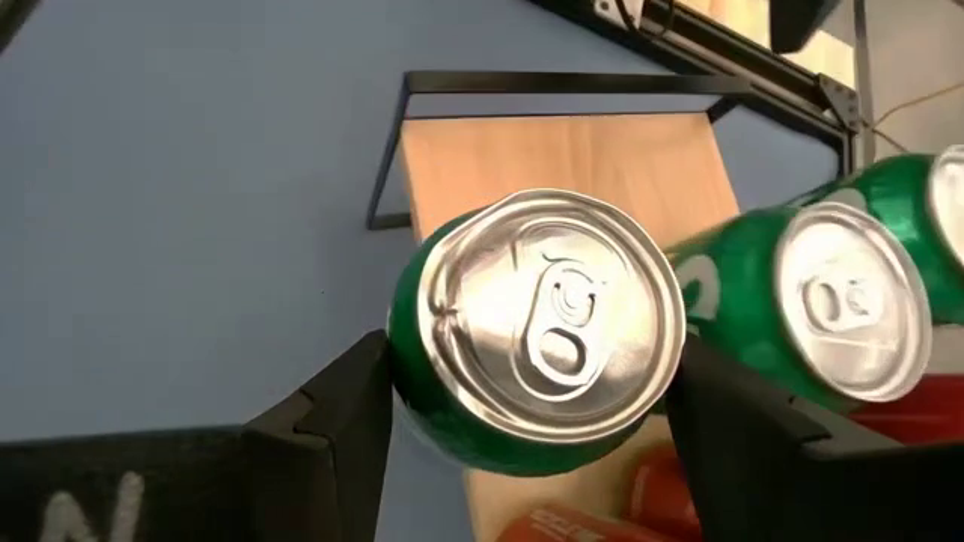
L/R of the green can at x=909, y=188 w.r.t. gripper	right
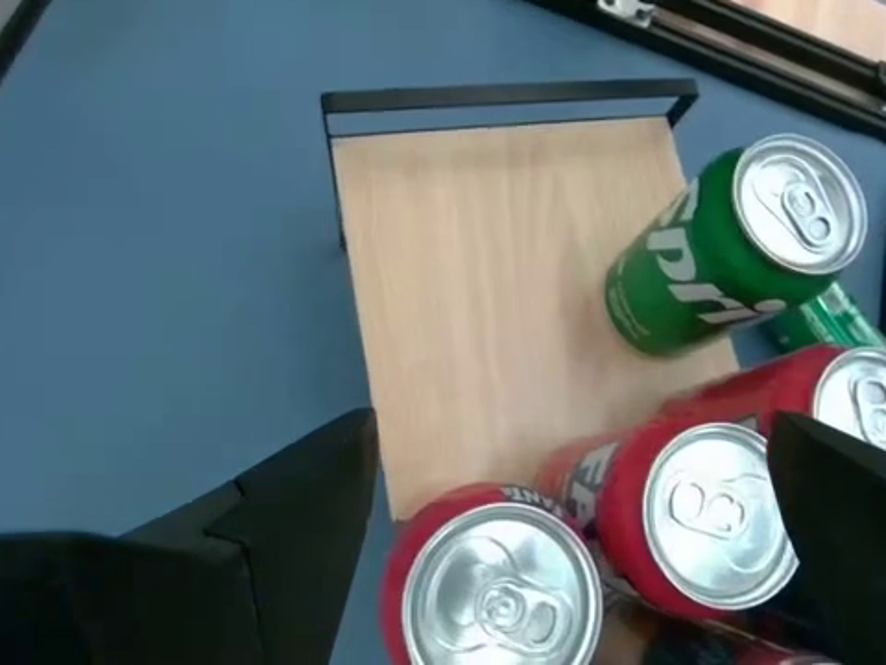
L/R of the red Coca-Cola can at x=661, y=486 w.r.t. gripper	right
